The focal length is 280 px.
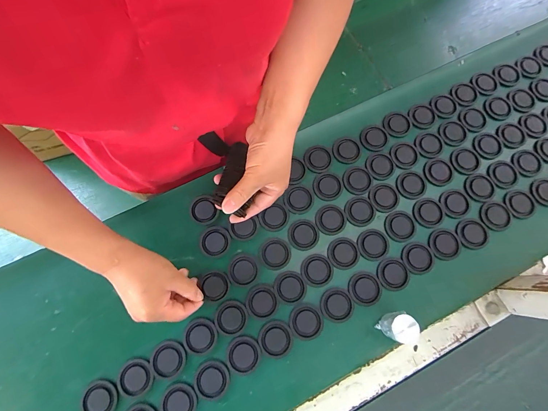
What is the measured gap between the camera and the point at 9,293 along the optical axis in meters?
0.42

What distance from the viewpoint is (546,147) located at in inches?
18.43

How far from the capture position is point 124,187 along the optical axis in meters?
0.50

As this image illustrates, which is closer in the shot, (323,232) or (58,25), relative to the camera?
(58,25)

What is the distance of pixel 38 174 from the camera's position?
0.968 feet

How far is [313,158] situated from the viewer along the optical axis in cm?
45.9

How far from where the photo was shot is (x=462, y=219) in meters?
0.44

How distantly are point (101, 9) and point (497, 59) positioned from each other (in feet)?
2.06

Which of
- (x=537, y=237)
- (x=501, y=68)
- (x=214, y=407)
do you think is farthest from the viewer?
(x=501, y=68)

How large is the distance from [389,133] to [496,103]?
0.662 feet

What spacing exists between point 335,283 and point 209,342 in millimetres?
194

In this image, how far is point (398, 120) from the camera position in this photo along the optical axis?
0.48 m

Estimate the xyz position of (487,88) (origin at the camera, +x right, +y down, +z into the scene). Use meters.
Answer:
(0.379, -0.207, 0.494)

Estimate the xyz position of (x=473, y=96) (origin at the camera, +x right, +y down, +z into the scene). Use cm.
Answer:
(35.1, -19.1, 48.9)

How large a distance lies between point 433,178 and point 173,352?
18.43 inches

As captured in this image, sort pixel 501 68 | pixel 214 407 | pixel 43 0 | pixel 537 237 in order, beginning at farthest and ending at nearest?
pixel 501 68, pixel 537 237, pixel 214 407, pixel 43 0

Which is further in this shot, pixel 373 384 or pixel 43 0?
pixel 373 384

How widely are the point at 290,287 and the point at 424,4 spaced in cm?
187.6

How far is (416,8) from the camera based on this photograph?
1539 mm

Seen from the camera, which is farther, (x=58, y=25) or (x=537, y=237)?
(x=537, y=237)

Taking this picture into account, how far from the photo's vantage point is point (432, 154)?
1.518 ft

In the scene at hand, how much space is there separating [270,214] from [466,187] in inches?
12.43

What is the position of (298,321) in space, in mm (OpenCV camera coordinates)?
(34, 162, 402)
